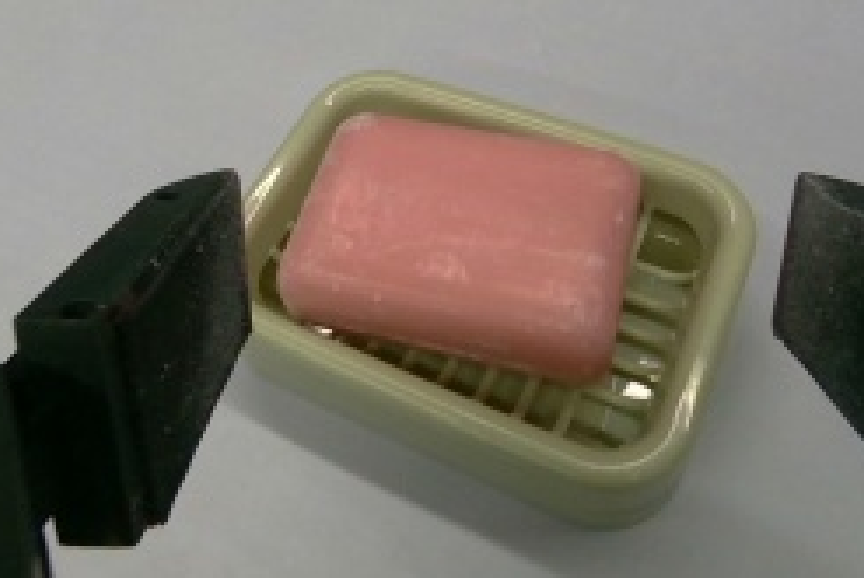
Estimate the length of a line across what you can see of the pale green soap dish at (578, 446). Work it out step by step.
Physical span ≈ 8.8 cm
Edge pixels: (426, 449), (538, 113)
Span in the image = √((538 − 426)² + (449 − 113)²) = 354 px
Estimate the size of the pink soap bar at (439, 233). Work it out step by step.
Physical span ≈ 7.3 cm
Edge pixels: (305, 204), (623, 274)
Span in the image = √((623 − 305)² + (274 − 204)²) = 326 px
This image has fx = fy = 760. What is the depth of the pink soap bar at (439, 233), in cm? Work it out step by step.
Distance from the camera = focal length × physical span / span in the image = 760 × 7.3 / 326 = 17.0 cm
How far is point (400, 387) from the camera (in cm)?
16.6
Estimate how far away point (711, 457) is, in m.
0.181
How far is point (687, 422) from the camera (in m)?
0.155
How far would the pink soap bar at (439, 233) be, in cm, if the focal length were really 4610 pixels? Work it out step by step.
Distance from the camera = focal length × physical span / span in the image = 4610 × 7.3 / 326 = 103.2 cm
